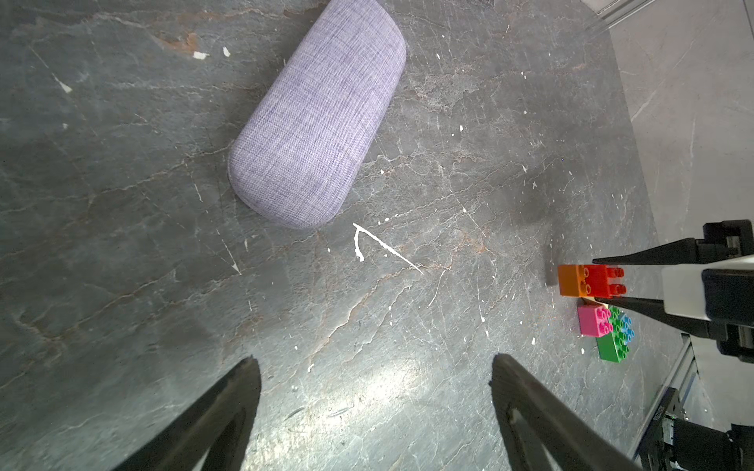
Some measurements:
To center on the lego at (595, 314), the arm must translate right.
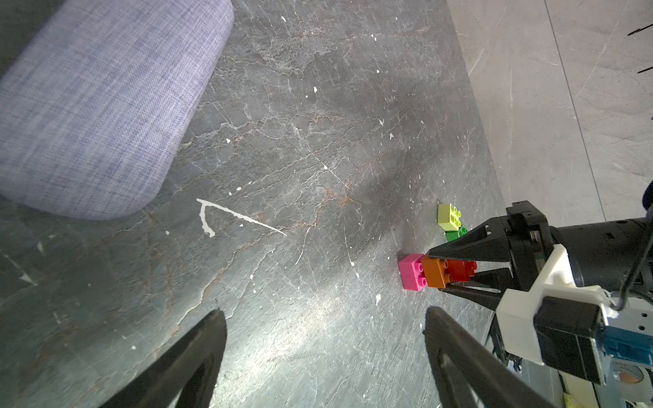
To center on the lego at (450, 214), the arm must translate right.
